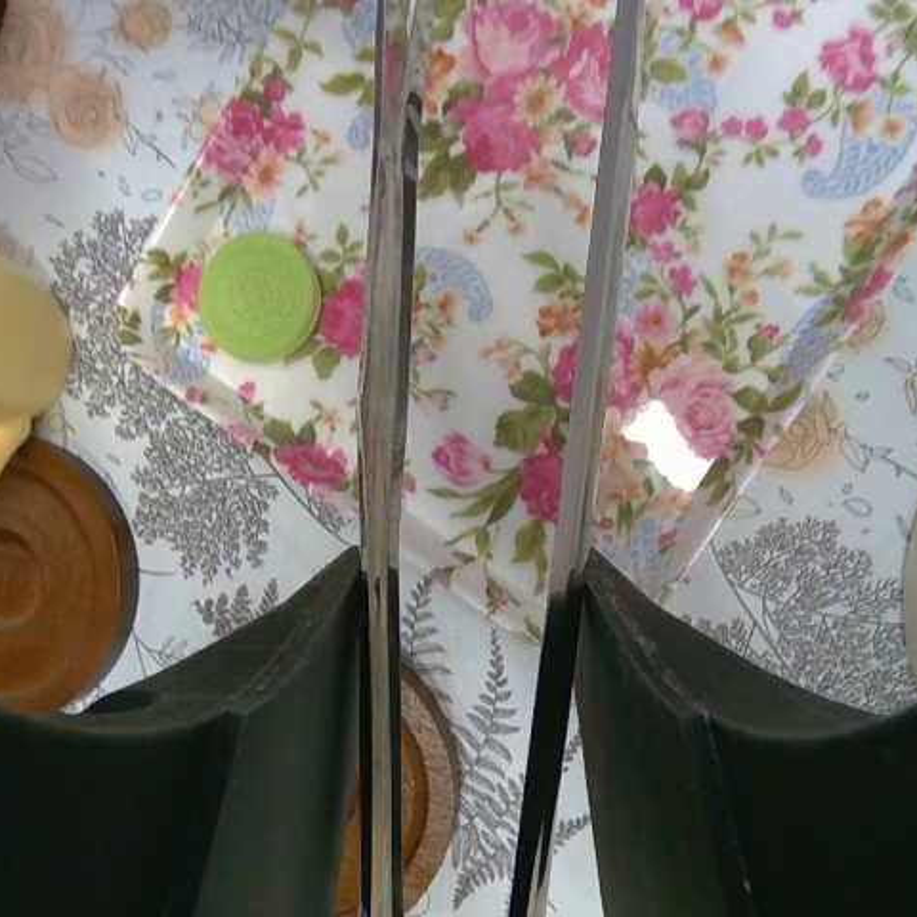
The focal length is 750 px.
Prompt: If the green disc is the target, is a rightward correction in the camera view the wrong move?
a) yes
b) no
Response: a

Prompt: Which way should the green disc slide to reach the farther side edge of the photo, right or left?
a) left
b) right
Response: b

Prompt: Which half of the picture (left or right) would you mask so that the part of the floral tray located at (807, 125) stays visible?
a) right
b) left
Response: b

